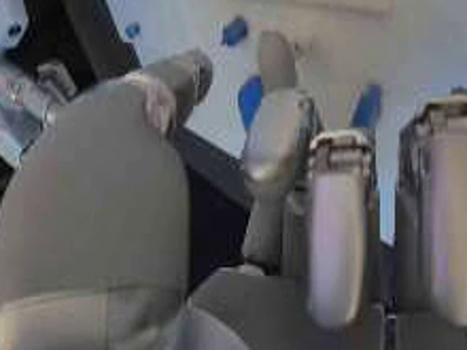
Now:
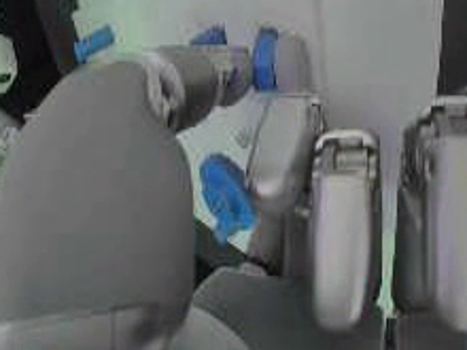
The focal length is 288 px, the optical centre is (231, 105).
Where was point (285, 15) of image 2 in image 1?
out of view
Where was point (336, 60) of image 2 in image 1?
out of view
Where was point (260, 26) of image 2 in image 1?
out of view
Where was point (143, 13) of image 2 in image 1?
out of view
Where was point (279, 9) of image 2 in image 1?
out of view
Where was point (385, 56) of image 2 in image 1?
out of view
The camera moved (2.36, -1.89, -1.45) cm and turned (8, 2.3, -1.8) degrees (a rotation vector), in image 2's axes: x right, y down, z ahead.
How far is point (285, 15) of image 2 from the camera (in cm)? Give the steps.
In image 1: out of view, so can't triangulate
Depth by eye ≈ 13.0 cm
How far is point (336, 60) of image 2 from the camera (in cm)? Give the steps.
In image 1: out of view, so can't triangulate
Depth by eye ≈ 12.6 cm
